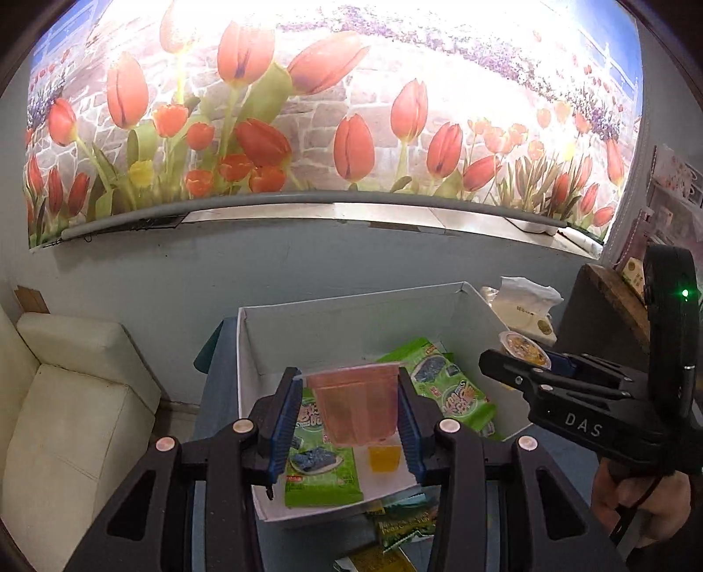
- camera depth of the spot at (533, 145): 345 mm
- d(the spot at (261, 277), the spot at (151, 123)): 345 mm
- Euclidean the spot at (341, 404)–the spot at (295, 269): 412 mm
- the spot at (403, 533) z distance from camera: 178 mm
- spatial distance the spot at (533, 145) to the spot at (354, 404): 536 mm
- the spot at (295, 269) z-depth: 485 mm
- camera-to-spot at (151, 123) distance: 247 mm
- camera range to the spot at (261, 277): 490 mm
